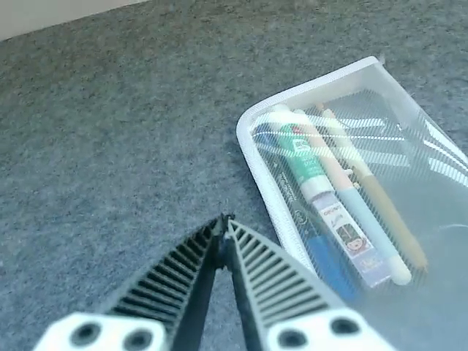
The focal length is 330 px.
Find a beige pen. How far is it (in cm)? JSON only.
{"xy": [405, 240], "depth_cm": 20.2}
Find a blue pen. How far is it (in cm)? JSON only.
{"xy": [327, 257], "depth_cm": 20.5}
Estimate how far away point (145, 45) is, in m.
0.379
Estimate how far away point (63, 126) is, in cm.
32.5
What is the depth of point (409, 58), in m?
0.292
